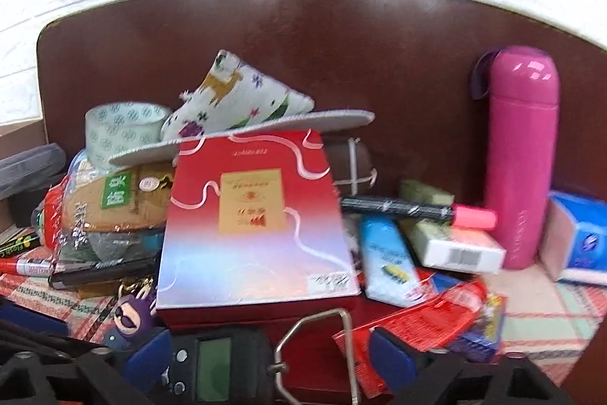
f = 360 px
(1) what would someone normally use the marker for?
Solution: writing or drawing
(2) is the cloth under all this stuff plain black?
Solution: no, the cloth has a colorful plaid pattern.
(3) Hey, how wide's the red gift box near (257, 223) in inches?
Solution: 3.9
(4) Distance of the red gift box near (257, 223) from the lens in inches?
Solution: 7.8
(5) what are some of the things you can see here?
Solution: bottle, red box, marker, tape roll, patterned pouch, packets
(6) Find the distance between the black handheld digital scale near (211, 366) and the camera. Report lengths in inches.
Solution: 6.5
